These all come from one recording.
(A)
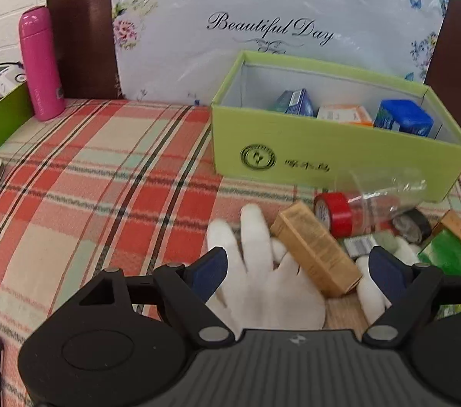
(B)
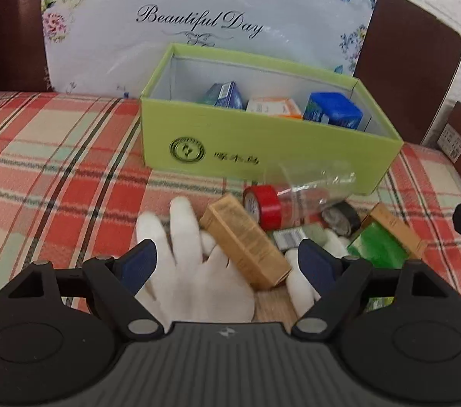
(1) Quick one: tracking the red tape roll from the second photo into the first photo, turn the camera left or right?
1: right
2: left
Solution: 1
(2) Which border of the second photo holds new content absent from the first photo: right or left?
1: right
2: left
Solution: 1
